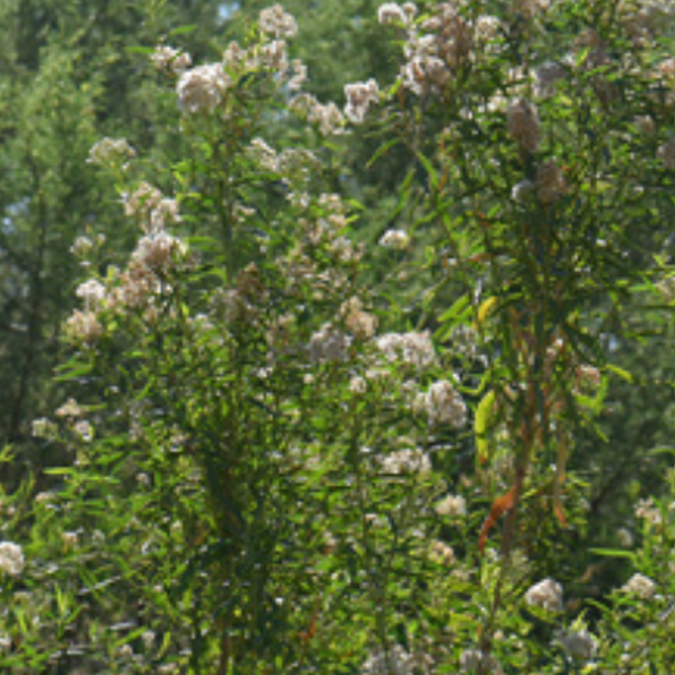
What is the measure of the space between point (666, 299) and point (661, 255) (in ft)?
0.53

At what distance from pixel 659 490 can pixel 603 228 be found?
430 inches

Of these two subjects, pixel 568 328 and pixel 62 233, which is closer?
pixel 568 328

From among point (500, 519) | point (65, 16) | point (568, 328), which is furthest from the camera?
point (65, 16)

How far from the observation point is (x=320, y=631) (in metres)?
7.06

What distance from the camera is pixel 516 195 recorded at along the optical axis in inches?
269

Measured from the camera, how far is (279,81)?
7.19m

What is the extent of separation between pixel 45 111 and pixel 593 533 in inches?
139

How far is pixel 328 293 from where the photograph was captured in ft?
23.5

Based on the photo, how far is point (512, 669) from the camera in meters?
7.21

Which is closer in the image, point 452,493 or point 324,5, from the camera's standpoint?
point 452,493

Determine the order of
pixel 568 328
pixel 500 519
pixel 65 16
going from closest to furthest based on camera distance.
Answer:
pixel 568 328 → pixel 500 519 → pixel 65 16

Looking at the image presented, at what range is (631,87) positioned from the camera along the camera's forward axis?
276 inches

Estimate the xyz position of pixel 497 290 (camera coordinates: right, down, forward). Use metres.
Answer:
(0.32, -0.10, 6.95)

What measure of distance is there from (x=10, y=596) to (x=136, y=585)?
0.40 metres

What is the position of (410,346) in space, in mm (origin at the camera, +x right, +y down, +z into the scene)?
(147, 19, 6969)

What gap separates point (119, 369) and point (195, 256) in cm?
64

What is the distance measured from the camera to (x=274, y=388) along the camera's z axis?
272 inches

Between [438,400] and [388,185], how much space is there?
12.8m

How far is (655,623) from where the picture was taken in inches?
278

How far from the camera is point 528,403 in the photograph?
6.91 meters

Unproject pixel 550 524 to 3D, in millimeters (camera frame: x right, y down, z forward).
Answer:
(480, 420, 7759)

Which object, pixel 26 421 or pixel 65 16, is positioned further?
pixel 65 16
